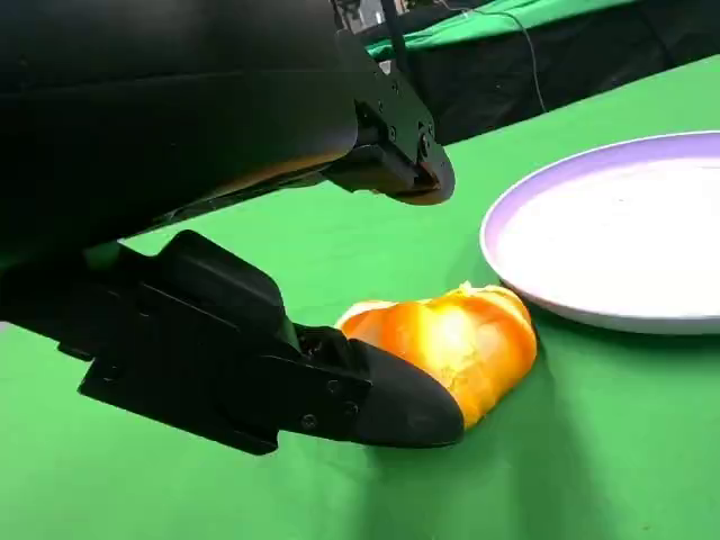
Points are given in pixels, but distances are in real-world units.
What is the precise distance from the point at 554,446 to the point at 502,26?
0.835 metres

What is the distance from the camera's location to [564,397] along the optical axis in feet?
0.613

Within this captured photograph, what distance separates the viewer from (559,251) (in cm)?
27.1

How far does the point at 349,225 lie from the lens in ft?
1.455

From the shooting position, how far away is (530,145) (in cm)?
46.1

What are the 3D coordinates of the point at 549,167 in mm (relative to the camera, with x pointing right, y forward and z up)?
(134, 324, 77)

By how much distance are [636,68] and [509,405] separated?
854 mm

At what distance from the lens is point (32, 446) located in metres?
0.303

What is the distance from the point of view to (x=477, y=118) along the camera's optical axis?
34.41 inches

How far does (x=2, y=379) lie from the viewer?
0.422 meters

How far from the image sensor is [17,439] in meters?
0.318

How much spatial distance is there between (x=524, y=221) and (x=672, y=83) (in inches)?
12.62

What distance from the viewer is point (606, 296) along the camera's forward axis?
225mm

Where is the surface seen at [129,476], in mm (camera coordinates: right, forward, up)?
(-130, 242, -113)

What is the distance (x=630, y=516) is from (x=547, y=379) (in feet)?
0.215

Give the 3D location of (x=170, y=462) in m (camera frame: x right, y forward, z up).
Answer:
(-0.107, 0.240, -0.105)

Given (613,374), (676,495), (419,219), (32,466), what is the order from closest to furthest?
(676,495)
(613,374)
(32,466)
(419,219)

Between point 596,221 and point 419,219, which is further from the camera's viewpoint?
point 419,219

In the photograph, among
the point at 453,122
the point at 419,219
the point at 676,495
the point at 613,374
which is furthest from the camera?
the point at 453,122

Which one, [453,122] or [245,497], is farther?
[453,122]

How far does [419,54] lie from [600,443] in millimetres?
835

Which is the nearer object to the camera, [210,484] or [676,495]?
[676,495]

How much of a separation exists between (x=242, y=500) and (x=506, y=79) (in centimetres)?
85.3
